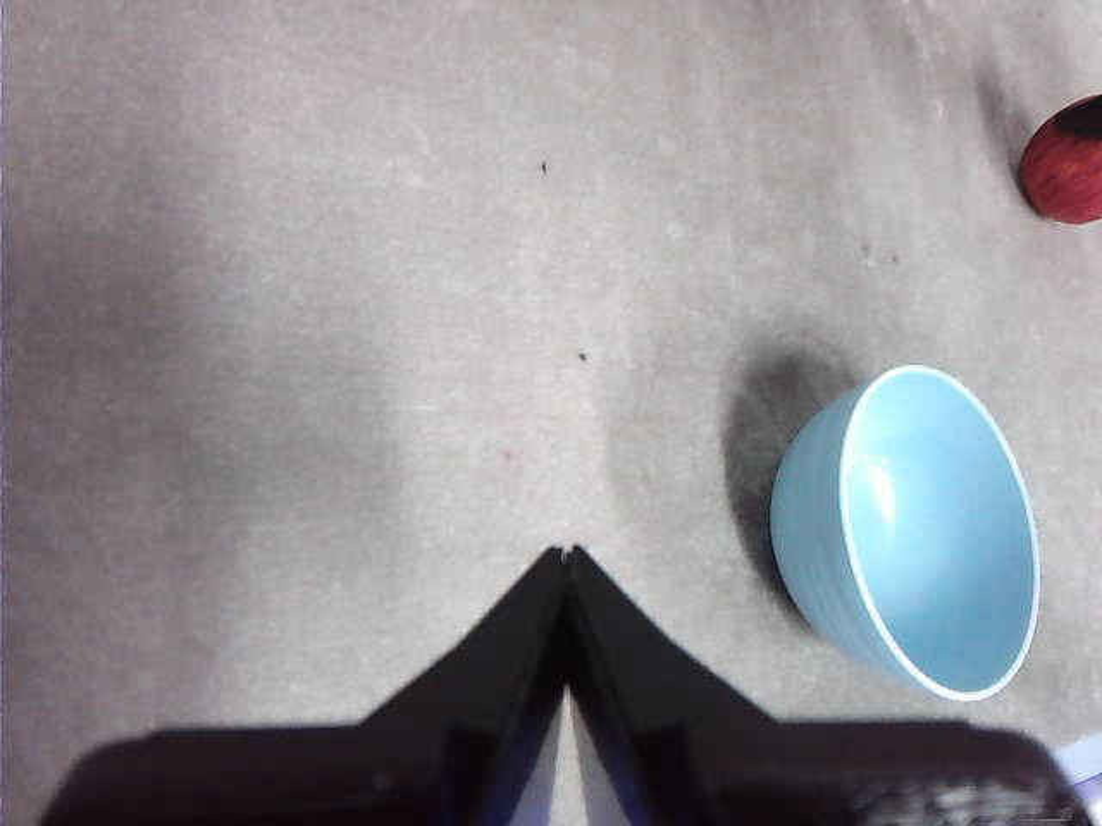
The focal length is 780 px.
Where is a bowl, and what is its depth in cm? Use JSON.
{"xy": [908, 530], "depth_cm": 34.3}
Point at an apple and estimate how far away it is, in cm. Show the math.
Position in the image: (1063, 159)
Edge pixels: (1059, 110), (1059, 221)
Size in the image = 221 − 110 = 111 px
Actual size ≈ 6.7 cm
Depth = focal length × actual size ÷ size in the image = 780 × 6.7 ÷ 111 = 47.1 cm
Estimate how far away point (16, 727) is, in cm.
16.8
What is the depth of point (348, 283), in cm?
23.4
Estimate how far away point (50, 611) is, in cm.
17.6
